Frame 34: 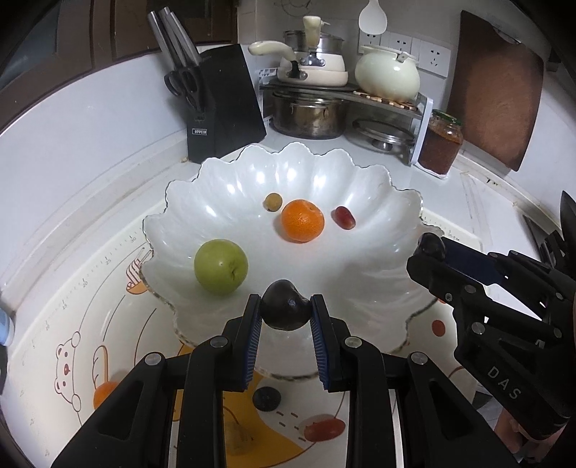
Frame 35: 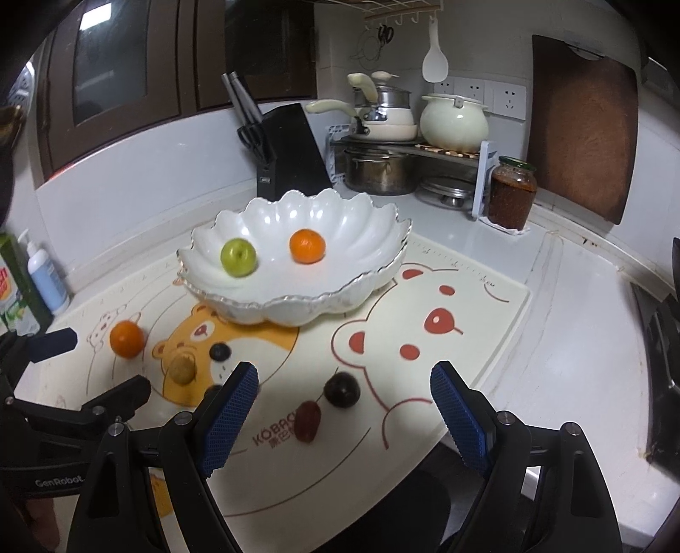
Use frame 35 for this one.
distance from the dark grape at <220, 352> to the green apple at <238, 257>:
12.0 cm
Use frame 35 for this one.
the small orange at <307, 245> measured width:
4.7 cm
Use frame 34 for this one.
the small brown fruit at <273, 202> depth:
27.4 cm
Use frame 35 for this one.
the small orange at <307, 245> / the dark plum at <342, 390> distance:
19.7 cm
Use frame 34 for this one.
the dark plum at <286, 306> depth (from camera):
10.7 cm
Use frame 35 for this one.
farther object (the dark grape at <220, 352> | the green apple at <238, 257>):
the green apple
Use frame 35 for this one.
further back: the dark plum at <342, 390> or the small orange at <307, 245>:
the small orange
